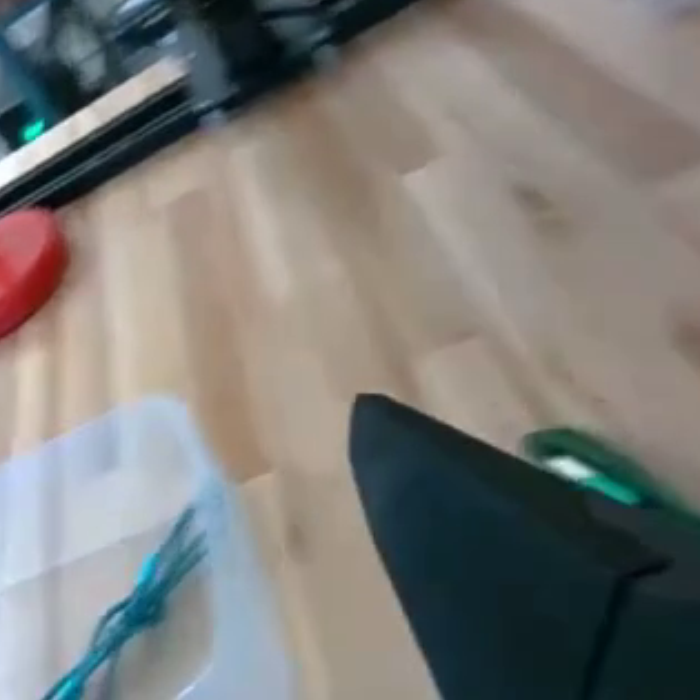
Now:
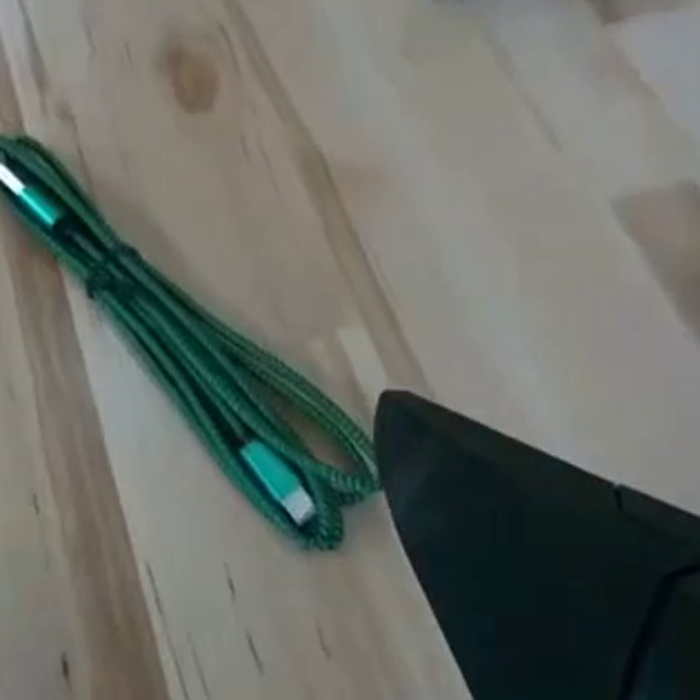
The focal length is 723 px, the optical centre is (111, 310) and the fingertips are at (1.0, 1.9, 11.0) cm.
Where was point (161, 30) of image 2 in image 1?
[668, 314]
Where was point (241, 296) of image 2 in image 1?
out of view
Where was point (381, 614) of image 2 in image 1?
out of view
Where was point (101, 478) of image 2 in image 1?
out of view
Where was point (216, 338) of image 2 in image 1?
out of view
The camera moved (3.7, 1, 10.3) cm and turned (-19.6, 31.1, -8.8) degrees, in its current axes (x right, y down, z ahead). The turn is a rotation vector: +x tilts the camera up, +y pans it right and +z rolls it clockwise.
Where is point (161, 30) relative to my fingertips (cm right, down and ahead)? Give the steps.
Match in image 1: (668, 314)
Lens distortion: small
With the camera's turn undone = (668, 314) rotated by (19.6, -31.1, 8.8) degrees = (214, 124)
Disparity in y = 124 - 30 = 94 px
Pixels from centre = 124 - 310 = -186 px
Depth = (focal length × move down - pixels from centre × move ahead) / disparity = (723 × 1 - (-186) × 10.3) / 94 = (723 - (-1915.8)) / 94 = 2638.8 / 94 = 28.1 cm
Right of the camera = (x - centre x) × depth / focal length = (161 - 111) × 28.1 / 723 = 1.9 cm
Down from the camera = (y - centre y) × depth / focal length = (30 - 310) × 28.1 / 723 = -10.9 cm
Offset = (right, down, depth) - fingertips = (1.9, -10.9, 28.1) - (1.0, 1.9, 11.0) = (0.9, -12.8, 17.1) cm
If I closed now, would that point be between the fingertips? no
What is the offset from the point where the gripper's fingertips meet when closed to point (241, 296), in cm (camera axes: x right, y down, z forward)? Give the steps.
Match in image 1: out of view, so can't triangulate
Depth ≈ 23.4 cm
Right of the camera = (x - centre x) × depth / focal length = (241 - 111) × 23.4 / 723 = 4.2 cm
Down from the camera = (y - centre y) × depth / focal length = (296 - 310) × 23.4 / 723 = -0.5 cm
Offset = (right, down, depth) - fingertips = (4.2, -0.5, 23.4) - (1.0, 1.9, 11.0) = (3.2, -2.4, 12.4) cm
If I closed now, would that point be between the fingertips? no
